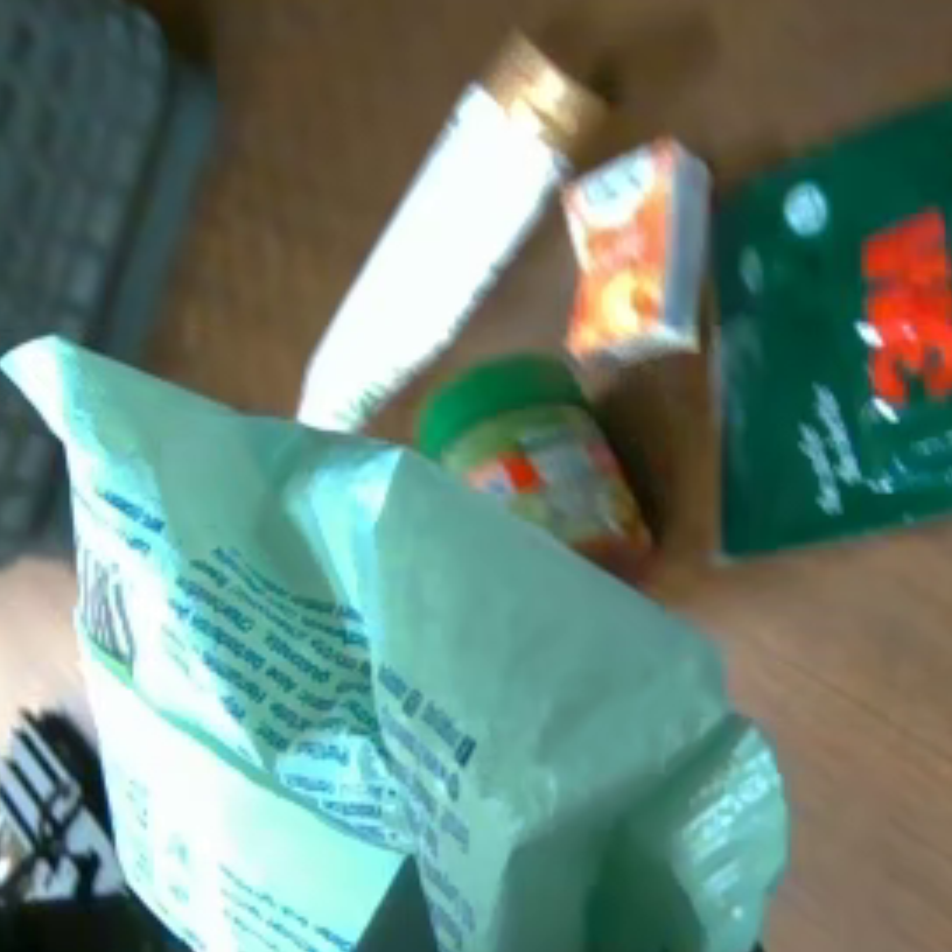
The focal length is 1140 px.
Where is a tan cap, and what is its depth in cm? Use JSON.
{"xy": [540, 99], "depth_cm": 44.3}
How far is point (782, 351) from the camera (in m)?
0.386
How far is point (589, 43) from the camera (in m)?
0.487
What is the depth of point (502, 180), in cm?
45.8
